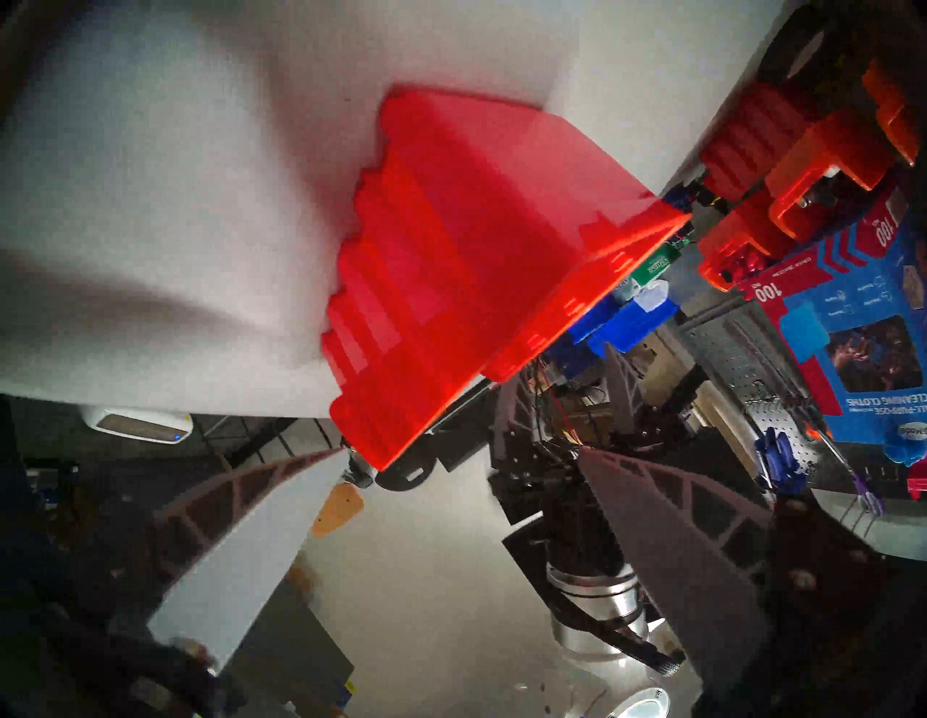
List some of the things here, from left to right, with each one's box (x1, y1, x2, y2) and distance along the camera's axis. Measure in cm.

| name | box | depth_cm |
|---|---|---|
| red plastic bin | [322, 90, 689, 469] | 7.5 |
| metal pegboard | [680, 302, 825, 478] | 76.1 |
| orange plastic clamp | [698, 187, 795, 291] | 33.0 |
| orange plastic clamp | [700, 83, 813, 202] | 29.0 |
| blue handled pliers | [754, 427, 808, 495] | 62.9 |

